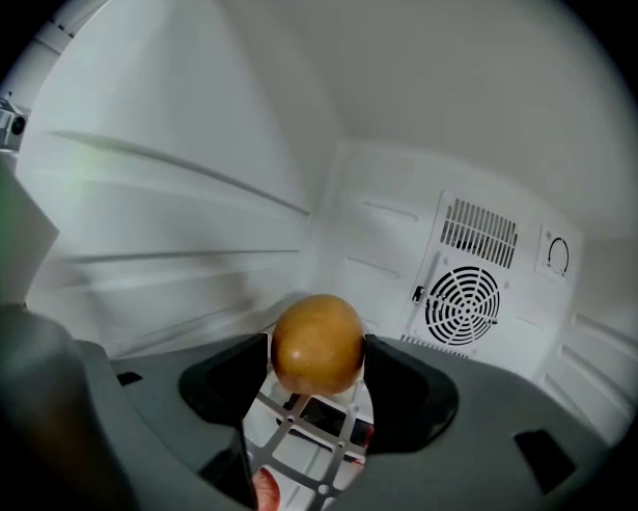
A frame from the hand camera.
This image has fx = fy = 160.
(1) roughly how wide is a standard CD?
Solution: A standard CD is about 12 cm in diameter.
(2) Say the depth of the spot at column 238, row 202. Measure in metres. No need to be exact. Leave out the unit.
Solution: 0.09
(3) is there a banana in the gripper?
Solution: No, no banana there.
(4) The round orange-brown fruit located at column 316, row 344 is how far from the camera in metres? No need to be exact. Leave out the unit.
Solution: 0.08
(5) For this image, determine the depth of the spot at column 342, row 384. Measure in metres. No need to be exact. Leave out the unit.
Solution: 0.08
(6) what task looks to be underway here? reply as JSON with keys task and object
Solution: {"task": "moving a fruit into or out of a fridge-like compartment", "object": "round orange-brown fruit"}
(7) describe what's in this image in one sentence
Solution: A gripper with black fingertips holds a round orange-brown fruit inside a white, fridge-like compartment with a vented panel on the back wall.
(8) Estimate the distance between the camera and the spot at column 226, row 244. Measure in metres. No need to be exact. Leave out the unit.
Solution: 0.09
